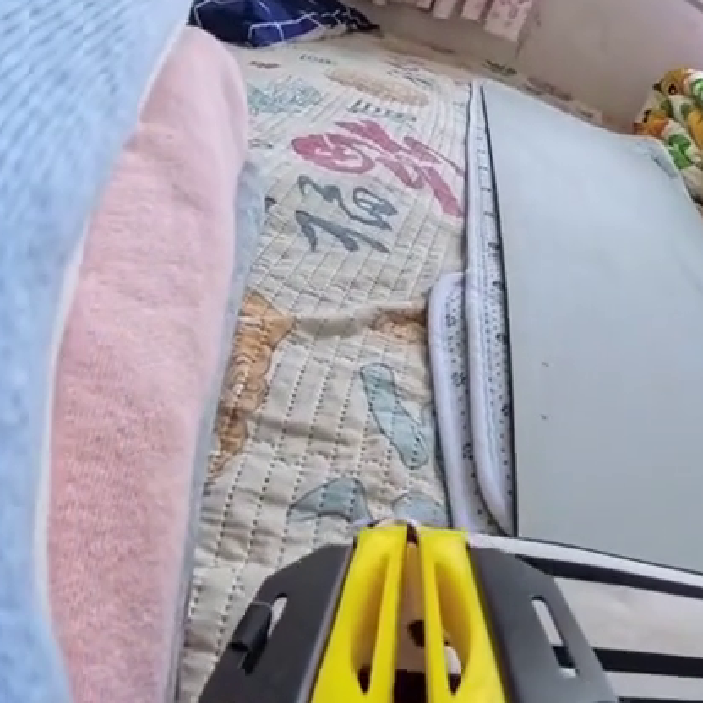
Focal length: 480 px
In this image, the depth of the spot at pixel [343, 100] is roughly 718mm.
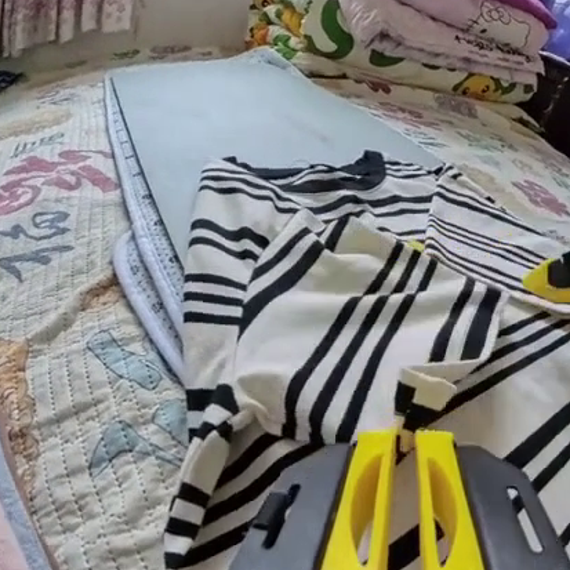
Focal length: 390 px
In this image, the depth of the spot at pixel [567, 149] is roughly 1700mm.
